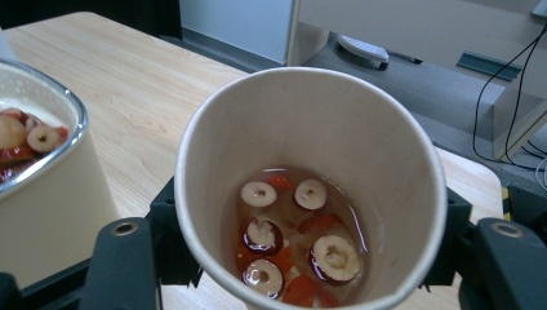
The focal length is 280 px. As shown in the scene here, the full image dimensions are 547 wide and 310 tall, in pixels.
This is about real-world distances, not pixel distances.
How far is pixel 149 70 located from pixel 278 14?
1195mm

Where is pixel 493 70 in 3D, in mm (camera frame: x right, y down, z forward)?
(893, -341, 1123)

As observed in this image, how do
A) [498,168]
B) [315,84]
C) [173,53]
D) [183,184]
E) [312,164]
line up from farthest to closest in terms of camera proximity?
[498,168] > [173,53] > [312,164] > [315,84] > [183,184]

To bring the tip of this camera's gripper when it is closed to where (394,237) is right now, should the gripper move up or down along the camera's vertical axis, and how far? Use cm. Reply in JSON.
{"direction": "down", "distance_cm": 1.8}

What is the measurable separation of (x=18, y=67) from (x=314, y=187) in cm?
21.4

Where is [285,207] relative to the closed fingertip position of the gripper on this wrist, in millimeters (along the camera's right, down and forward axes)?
(-3, 15, 2)

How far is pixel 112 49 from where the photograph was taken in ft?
1.575

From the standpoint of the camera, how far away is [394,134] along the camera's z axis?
0.088 metres

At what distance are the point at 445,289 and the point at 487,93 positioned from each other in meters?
1.962

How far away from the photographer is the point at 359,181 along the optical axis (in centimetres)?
11.1

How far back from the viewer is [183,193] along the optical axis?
0.067 m

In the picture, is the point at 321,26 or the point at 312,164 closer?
the point at 312,164

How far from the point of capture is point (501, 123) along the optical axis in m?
1.388

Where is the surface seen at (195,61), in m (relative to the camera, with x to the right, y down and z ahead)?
(-0.132, -0.160, 0.480)

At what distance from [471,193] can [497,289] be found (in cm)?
33.2

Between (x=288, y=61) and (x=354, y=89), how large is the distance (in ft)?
5.189

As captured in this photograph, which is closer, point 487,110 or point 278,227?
point 278,227

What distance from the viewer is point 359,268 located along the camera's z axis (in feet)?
0.299

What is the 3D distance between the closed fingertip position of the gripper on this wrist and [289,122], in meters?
0.020

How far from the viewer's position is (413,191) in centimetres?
8.0

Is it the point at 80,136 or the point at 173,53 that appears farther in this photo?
the point at 173,53

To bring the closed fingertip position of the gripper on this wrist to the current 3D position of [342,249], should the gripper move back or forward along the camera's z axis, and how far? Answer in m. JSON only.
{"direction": "back", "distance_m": 0.018}

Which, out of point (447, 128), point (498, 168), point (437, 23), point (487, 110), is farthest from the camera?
point (487, 110)

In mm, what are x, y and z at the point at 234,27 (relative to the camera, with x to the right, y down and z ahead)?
(-225, -744, 1637)

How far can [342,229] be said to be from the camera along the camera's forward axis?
0.107 metres

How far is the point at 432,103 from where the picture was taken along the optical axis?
158.5 cm

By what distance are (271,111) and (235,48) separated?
1.736 metres
